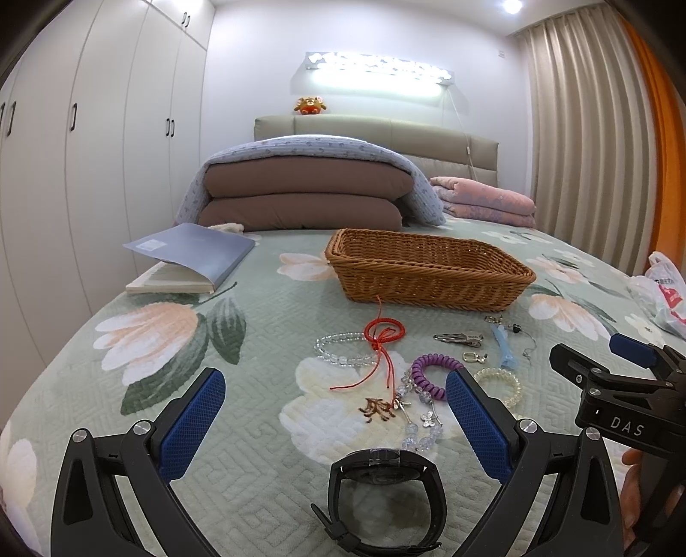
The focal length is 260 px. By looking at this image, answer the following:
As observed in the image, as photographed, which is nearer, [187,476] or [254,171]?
[187,476]

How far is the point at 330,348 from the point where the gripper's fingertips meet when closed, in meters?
0.123

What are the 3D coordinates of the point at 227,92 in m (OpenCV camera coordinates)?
(-0.878, -1.609, 1.525)

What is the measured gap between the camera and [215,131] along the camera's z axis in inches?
65.14

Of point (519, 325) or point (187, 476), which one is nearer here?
point (187, 476)

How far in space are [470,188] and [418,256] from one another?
1093mm

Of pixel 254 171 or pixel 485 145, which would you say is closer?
pixel 254 171

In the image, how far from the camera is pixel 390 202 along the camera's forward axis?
0.808 meters

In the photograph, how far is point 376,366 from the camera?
0.223 metres

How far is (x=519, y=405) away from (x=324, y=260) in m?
0.401

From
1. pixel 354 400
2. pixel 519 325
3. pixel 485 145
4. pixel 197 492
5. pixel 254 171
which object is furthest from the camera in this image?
pixel 485 145

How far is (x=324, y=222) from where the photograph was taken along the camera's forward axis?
2.456 feet

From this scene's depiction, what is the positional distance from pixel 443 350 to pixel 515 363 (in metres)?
0.083

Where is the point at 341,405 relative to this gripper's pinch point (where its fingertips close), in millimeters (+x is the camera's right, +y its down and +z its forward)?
(3, 50, 57)

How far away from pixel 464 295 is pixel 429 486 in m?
0.253

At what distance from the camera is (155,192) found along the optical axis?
1.231m

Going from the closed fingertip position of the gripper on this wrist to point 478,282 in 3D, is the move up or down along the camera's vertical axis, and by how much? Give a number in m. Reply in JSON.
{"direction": "up", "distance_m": 0.049}

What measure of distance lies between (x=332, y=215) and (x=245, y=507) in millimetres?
723

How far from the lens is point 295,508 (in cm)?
11.2

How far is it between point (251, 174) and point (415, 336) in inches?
25.36

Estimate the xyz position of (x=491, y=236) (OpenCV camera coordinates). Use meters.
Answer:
(0.581, -0.216, 0.862)

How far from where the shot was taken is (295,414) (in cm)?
17.8

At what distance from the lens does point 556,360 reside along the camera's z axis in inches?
5.15

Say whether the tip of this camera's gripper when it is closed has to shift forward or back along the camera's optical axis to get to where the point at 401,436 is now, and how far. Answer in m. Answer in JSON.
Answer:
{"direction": "forward", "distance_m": 0.031}

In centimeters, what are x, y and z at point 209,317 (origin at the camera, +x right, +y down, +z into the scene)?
(-15.5, 2.9, 29.5)

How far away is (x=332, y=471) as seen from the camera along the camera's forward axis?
4.53 inches

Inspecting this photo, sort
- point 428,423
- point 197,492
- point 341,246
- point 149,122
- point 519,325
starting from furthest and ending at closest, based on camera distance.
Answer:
point 149,122 → point 341,246 → point 519,325 → point 428,423 → point 197,492
